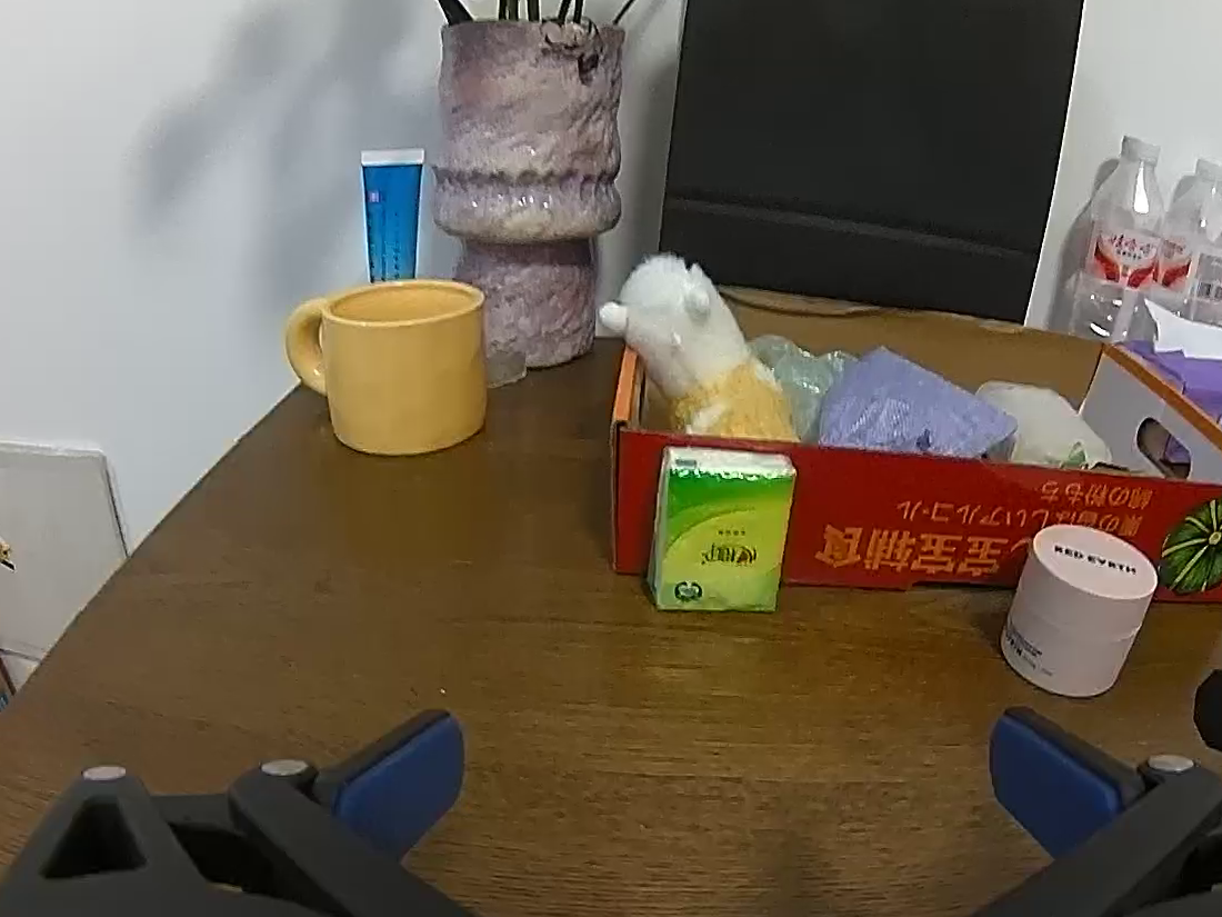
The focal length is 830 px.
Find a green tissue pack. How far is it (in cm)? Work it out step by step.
Pixel: (723, 501)
Edges: (713, 609), (729, 449)
Apparent span = sqrt((729 - 713)**2 + (609 - 449)**2) = 161 px
True span ~ 6.7 cm
Depth = focal length * true span / apparent span = 830 * 6.7 / 161 = 34.5 cm
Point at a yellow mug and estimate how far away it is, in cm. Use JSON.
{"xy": [396, 356], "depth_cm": 40.8}
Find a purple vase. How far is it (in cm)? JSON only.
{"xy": [526, 166], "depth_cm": 48.1}
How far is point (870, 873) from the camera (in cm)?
23.5
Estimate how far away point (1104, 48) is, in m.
0.554
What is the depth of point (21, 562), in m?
0.757
